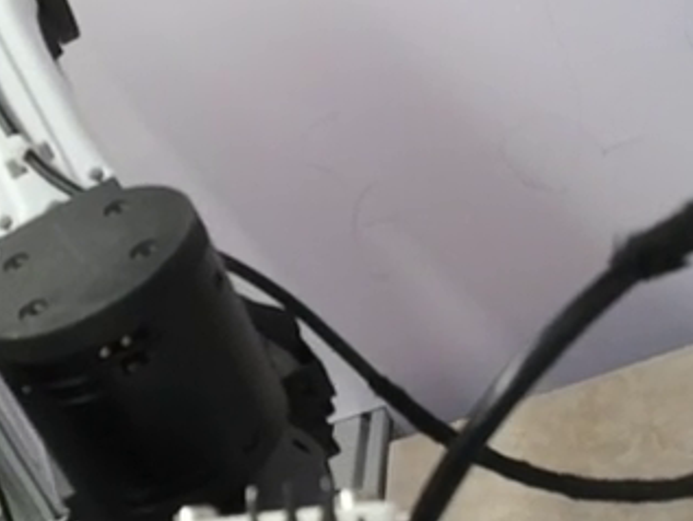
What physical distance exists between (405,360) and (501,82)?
0.695 feet

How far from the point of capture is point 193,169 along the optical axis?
2.499 feet

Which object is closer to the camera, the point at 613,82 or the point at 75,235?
the point at 75,235

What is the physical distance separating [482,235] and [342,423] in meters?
0.18

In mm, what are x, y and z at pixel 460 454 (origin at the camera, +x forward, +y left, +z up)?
(166, -17, -29)

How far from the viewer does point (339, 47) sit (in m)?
0.72

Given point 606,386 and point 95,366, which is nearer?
point 95,366

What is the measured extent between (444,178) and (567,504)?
235 mm

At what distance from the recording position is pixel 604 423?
2.245 ft

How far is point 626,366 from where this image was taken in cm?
73.3

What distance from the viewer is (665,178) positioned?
729 mm

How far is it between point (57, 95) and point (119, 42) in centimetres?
36.9

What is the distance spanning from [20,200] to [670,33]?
476 millimetres

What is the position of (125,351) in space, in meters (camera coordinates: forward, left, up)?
(0.223, 0.045, -0.018)

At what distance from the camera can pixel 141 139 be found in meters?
0.76

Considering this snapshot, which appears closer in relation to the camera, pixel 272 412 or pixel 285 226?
pixel 272 412

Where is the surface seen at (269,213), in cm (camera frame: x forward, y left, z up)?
(76.9, 5.3, 3.2)

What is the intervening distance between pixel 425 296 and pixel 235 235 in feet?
0.46

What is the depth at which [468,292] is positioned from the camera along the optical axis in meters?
0.78

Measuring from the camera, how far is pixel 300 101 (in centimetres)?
73.6

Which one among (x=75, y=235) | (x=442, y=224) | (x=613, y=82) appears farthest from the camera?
(x=442, y=224)

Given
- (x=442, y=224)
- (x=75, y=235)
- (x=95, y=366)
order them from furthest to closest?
(x=442, y=224) > (x=75, y=235) > (x=95, y=366)

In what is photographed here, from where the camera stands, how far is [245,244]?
779mm
